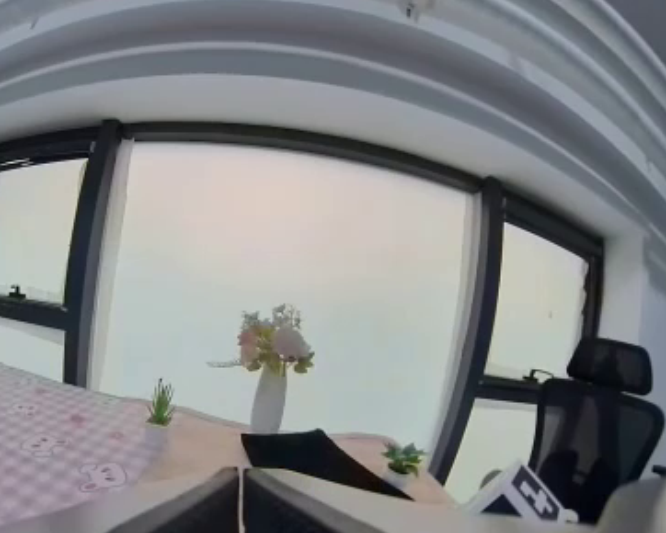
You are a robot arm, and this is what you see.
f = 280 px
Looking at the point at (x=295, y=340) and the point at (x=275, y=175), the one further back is the point at (x=275, y=175).
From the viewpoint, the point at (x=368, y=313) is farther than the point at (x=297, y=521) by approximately 109.8 cm.
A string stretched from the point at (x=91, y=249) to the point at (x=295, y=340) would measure 97.3 cm.
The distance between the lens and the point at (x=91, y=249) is 86.4 cm.
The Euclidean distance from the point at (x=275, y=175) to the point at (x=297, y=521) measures 120.3 cm.
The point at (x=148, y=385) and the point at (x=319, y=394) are 73.8 cm apart.
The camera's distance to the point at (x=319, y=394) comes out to 106.7 cm.
